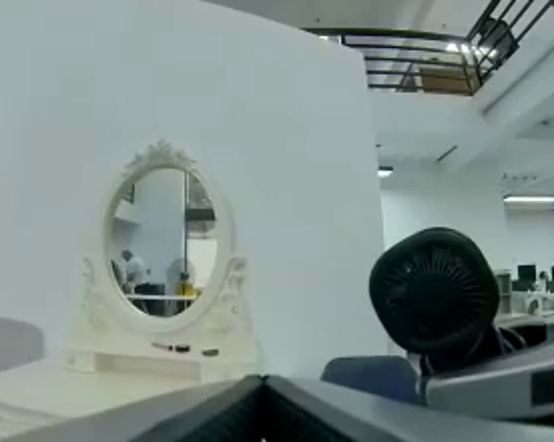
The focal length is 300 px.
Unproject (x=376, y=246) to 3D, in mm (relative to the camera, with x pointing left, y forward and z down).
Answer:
(-347, 1037, 87)

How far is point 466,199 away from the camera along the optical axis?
3586 mm

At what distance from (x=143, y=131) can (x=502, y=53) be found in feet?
11.177

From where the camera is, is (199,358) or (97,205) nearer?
(199,358)

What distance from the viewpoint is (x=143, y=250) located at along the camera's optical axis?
1.052 metres

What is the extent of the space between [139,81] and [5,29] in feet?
3.784

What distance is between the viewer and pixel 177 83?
111.7cm

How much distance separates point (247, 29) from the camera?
1.169 meters

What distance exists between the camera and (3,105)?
44.59 inches

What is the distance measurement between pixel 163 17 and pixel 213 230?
1031mm

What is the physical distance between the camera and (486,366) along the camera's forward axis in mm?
151

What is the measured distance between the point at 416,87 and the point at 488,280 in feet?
10.468

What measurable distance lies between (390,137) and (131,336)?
282.2 centimetres

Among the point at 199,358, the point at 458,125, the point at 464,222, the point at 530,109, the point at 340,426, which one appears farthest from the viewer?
the point at 464,222

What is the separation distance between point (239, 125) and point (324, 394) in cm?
108.1

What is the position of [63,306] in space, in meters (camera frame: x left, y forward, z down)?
(0.829, 1.000, 0.335)

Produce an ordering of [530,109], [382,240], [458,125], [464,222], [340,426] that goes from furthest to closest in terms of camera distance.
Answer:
[464,222] > [458,125] > [530,109] > [382,240] > [340,426]

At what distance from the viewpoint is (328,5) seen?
390.1 centimetres

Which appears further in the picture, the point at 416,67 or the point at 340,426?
the point at 416,67

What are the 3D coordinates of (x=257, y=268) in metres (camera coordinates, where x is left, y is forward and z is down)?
(0.063, 1.008, 0.159)

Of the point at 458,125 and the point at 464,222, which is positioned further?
the point at 464,222

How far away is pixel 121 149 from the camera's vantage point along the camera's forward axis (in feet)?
3.534

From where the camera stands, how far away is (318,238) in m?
1.031
